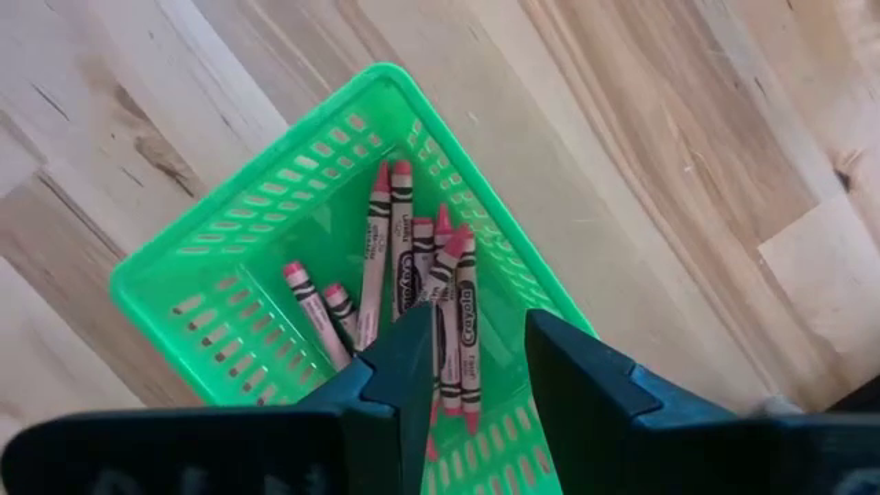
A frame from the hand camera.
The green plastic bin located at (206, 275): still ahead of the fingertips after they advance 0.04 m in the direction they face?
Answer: yep
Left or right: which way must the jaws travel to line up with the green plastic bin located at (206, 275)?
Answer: left
